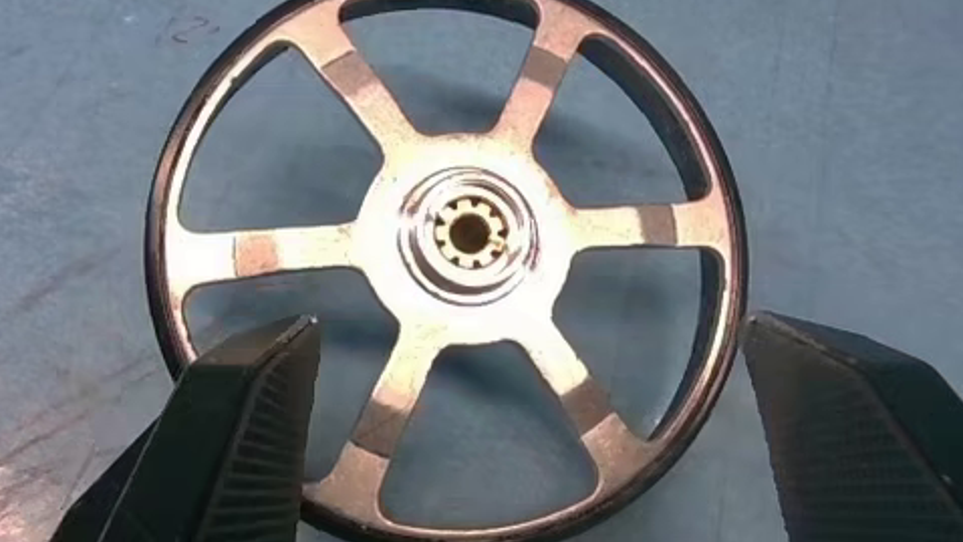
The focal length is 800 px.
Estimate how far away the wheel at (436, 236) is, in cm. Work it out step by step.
Actual size ≈ 8.6 cm
Opposite edges: (249, 31), (657, 477)
Size in pixels = √((657 - 249)² + (477 - 31)²) = 604 px
Distance = focal length × actual size / size in pixels = 800 × 8.6 / 604 = 11.4 cm
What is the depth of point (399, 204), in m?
0.111
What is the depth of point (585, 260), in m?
0.153
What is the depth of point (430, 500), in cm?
13.0
